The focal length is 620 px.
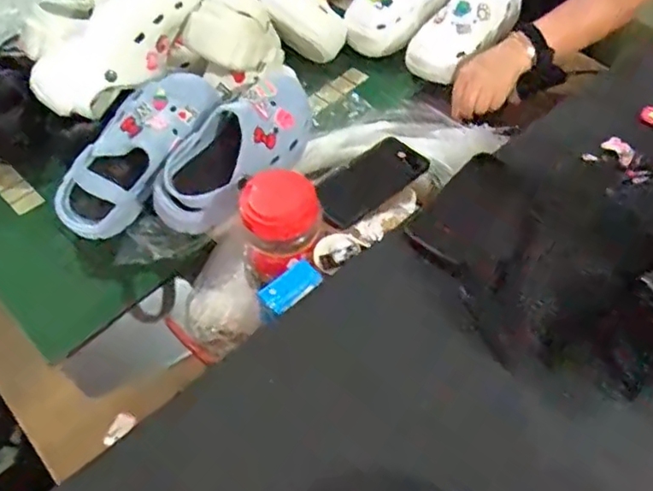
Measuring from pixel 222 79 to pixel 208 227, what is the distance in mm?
225

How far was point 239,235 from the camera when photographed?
795 mm

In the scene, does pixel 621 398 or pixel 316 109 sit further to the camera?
pixel 316 109

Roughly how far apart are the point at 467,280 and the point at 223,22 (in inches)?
18.05

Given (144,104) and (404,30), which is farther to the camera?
(404,30)

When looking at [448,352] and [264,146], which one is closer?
[448,352]

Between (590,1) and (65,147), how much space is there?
784mm

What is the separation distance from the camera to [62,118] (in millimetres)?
827

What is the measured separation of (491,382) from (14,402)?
0.552m

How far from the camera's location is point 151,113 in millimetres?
765

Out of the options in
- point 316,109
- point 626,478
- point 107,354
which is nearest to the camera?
point 626,478

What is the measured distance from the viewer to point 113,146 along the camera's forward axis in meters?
0.753

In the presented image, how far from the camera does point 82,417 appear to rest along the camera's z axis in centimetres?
74.4

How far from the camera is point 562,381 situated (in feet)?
1.950

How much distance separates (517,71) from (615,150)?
215 mm

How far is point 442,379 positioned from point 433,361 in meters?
0.020

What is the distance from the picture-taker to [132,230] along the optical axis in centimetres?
80.5

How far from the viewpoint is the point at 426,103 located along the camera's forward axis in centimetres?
93.2

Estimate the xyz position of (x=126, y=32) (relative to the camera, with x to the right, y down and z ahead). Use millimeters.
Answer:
(-252, -269, 773)

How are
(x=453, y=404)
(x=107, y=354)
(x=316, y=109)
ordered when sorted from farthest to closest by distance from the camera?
1. (x=316, y=109)
2. (x=107, y=354)
3. (x=453, y=404)

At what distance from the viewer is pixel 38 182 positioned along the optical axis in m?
0.947

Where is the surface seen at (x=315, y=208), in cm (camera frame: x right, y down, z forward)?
(-1.2, -4.1, 68.1)

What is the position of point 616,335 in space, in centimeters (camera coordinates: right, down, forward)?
(27.6, 8.6, 59.4)
